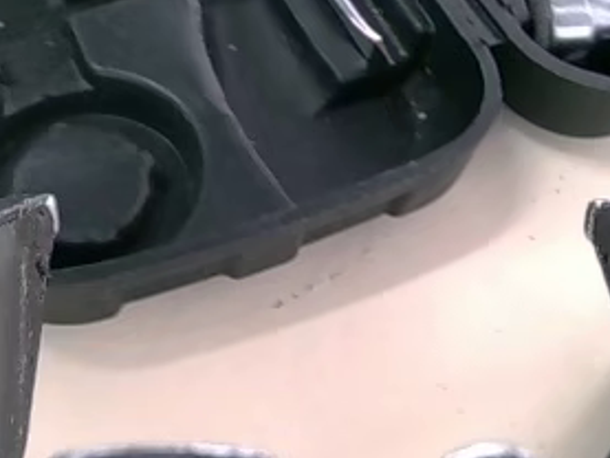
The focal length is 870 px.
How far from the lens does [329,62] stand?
0.234 meters

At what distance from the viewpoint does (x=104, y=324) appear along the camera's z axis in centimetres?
20.7

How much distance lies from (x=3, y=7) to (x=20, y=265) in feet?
0.592

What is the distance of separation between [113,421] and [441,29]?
0.128 meters

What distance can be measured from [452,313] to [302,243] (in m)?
0.043

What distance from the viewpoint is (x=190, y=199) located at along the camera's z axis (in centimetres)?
20.1

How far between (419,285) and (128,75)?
0.292 ft

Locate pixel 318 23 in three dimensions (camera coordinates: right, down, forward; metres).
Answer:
(0.004, -0.057, 0.241)

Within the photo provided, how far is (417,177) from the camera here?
19.7cm

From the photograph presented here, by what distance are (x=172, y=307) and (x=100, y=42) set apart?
7.0 centimetres

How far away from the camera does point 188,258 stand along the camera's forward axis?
0.606ft

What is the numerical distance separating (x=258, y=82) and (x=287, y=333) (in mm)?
71

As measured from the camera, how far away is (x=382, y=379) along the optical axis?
20.6 cm

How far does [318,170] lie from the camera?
0.224 meters

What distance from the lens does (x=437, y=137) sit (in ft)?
0.733

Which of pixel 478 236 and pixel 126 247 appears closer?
pixel 126 247

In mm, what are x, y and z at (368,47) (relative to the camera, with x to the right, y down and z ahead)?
(18, -49, 236)

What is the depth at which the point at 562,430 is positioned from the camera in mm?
204

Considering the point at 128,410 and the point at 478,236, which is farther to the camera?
the point at 478,236

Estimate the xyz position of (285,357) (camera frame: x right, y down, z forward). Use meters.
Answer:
(-0.004, 0.030, 0.207)
